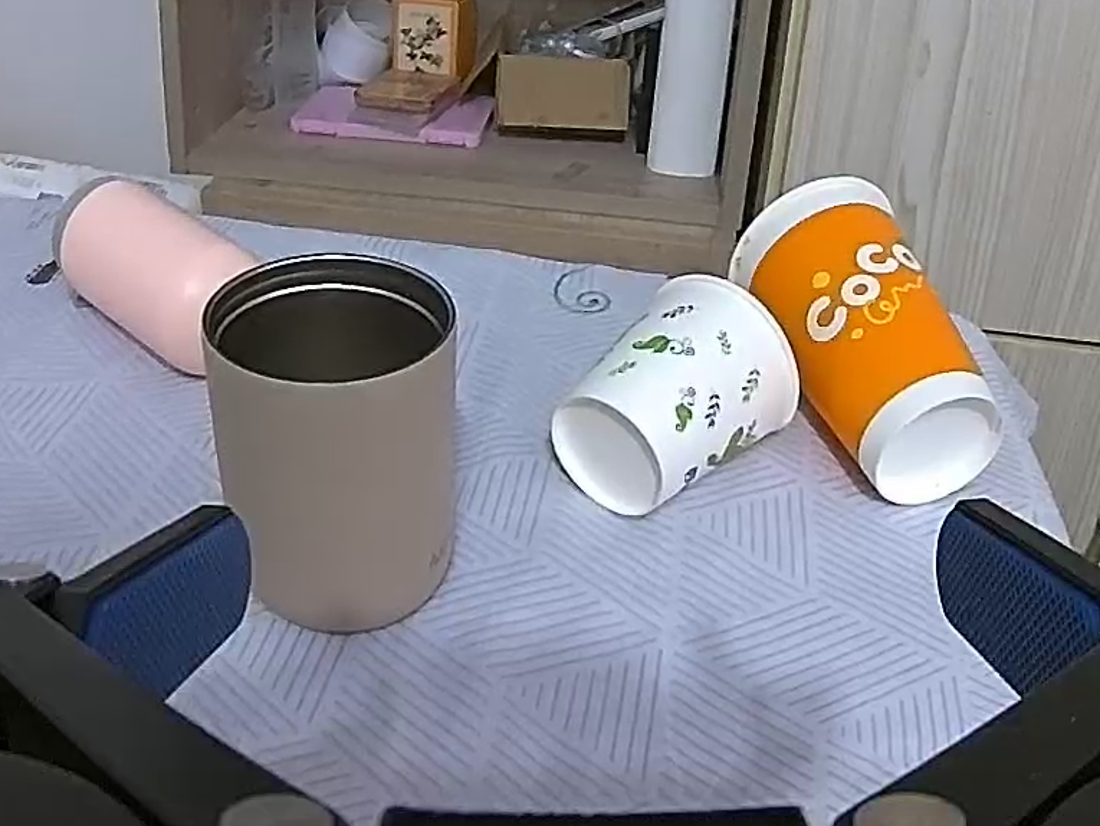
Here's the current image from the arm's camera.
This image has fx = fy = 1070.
- Is the white leafy paper cup at (676, 416) positioned on the right or on the left of the taupe metal tumbler, as seen in the image?
= right
- To be at the pink cup at (150, 265), must the taupe metal tumbler go farther from the camera or closer to it?
= farther
- Looking at the picture, would you say the taupe metal tumbler is left or right of the orange paper cup at (872, 340)?
= left
- With the taupe metal tumbler as the fixed target, is the pink cup at (150, 265) moved down or up in the image?
= down
- Does the taupe metal tumbler span less than 130 millimetres in width? Answer yes or no.
= yes
- Which side of the image would the pink cup at (150, 265) move toward on its way to the orange paper cup at (872, 340), the left or the right?
= right
- Starting at the white leafy paper cup at (676, 416) in the picture, would you move down or up to reach the pink cup at (150, 265)?
= up
